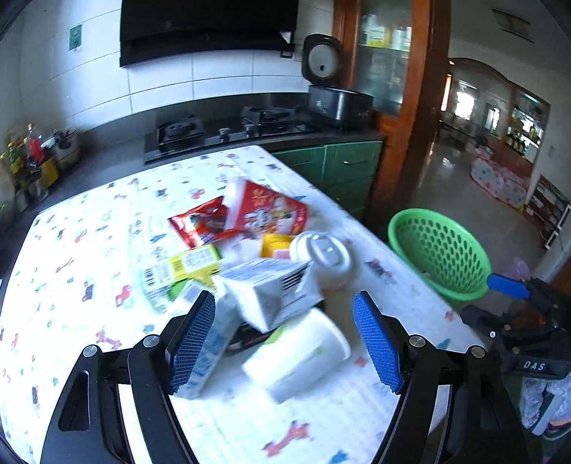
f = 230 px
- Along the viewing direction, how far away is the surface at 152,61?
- ~72.6 cm
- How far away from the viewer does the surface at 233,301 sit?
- ~20.6 cm
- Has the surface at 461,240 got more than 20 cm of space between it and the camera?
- yes
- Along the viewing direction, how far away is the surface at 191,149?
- ~71.7 cm
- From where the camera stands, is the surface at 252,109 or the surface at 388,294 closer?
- the surface at 388,294
